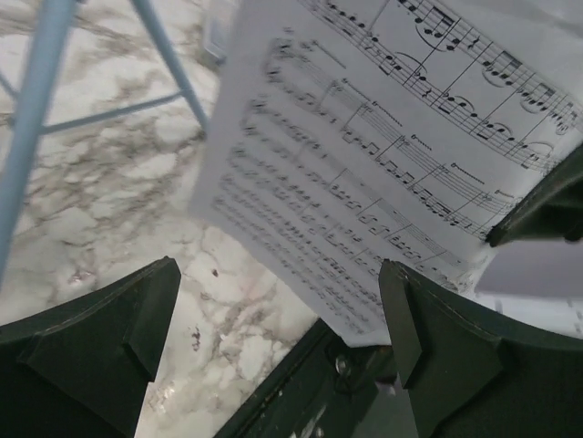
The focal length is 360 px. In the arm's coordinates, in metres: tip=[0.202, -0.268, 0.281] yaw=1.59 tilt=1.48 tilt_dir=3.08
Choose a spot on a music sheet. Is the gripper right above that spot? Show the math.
Music sheet: at (379, 132)
Spot straight below the gripper: (94, 368)
Error right in the picture ~ 0.030 m
Error up in the picture ~ 0.068 m
Picture right, in the arm's axes = (cos(yaw), sin(yaw)) = (cos(1.59), sin(1.59)) = (-0.019, 1.000)
Picture up, in the arm's axes = (-sin(yaw), cos(yaw)) = (-1.000, -0.019)
Move = error right * picture right + error up * picture up = 0.030 * (-0.019, 1.000) + 0.068 * (-1.000, -0.019) = (-0.069, 0.029) m
Target = tip + move = (0.202, -0.268) + (-0.069, 0.029) = (0.133, -0.239) m
Length of the move = sqrt((-0.069)**2 + 0.029**2) = 0.075 m
Lined up (within 0.02 m)? 0.075 >= 0.02, so no
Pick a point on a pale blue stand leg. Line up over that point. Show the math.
Pale blue stand leg: at (21, 148)
Spot straight below the gripper: (94, 368)
Error right in the picture ~ -0.107 m
Error up in the picture ~ 0.077 m
Picture right, in the arm's axes = (cos(yaw), sin(yaw)) = (cos(1.59), sin(1.59)) = (-0.019, 1.000)
Picture up, in the arm's axes = (-sin(yaw), cos(yaw)) = (-1.000, -0.019)
Move = error right * picture right + error up * picture up = -0.107 * (-0.019, 1.000) + 0.077 * (-1.000, -0.019) = (-0.075, -0.108) m
Target = tip + move = (0.202, -0.268) + (-0.075, -0.108) = (0.127, -0.376) m
Length of the move = sqrt((-0.075)**2 + (-0.108)**2) = 0.131 m
Lined up to begin with (within 0.02 m)? 0.131 >= 0.02, so no
